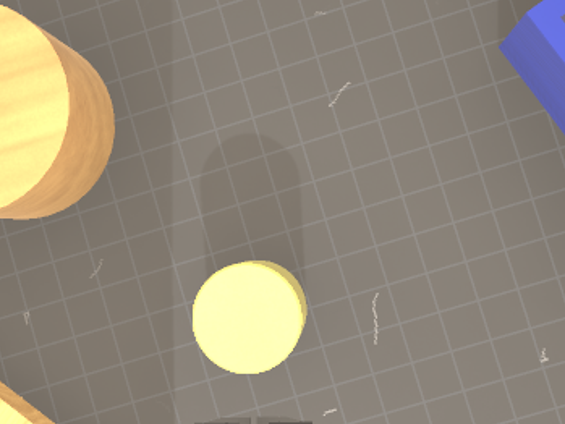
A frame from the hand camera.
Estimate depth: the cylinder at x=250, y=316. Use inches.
~9 in
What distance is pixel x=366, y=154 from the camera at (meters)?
~0.26 m
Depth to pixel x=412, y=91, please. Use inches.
~10 in
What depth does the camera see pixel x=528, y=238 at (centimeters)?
~25 cm
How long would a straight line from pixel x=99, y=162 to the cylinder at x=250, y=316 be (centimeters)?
~7 cm
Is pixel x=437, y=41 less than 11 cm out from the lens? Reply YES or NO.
NO
